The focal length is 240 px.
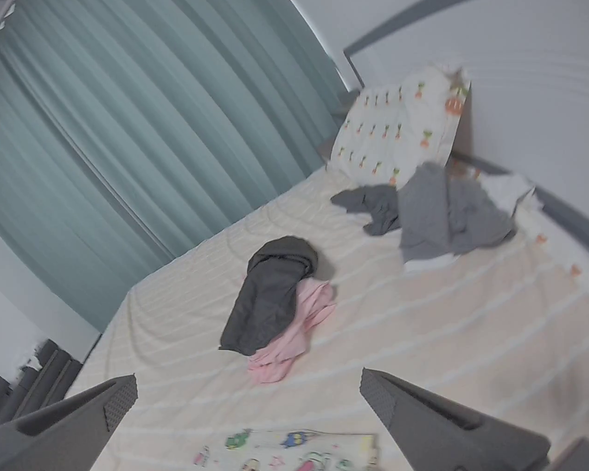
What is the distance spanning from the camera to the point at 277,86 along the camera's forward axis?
1358 millimetres

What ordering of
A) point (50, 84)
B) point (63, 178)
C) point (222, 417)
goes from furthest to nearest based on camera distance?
1. point (63, 178)
2. point (50, 84)
3. point (222, 417)

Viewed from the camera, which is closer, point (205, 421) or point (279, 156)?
point (205, 421)

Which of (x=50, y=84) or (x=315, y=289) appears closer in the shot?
(x=315, y=289)

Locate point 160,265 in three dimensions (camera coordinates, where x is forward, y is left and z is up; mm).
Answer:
(1763, 1099, -243)

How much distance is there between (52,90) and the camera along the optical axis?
3.234ft

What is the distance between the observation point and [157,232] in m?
1.633

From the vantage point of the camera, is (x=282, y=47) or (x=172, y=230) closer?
(x=282, y=47)

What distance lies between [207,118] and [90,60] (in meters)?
0.910

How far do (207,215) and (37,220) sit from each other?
1659mm

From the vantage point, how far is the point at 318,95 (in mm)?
1440

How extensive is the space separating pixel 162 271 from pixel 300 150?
4.001ft

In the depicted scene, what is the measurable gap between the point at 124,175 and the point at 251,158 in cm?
91.1

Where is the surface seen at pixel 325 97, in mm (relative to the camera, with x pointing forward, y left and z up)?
(1450, -226, 880)

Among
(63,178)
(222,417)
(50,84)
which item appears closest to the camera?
(222,417)

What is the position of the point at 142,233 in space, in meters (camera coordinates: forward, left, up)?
(1.612, 1.165, 0.030)

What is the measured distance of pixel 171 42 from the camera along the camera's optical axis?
1.080 meters

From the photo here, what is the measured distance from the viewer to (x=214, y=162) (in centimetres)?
147.2

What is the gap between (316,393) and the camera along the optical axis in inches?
14.81

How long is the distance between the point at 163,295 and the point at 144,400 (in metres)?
0.641

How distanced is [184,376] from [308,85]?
1.627 meters

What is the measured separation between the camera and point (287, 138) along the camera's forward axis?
4.976 feet

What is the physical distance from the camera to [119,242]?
1.613 m
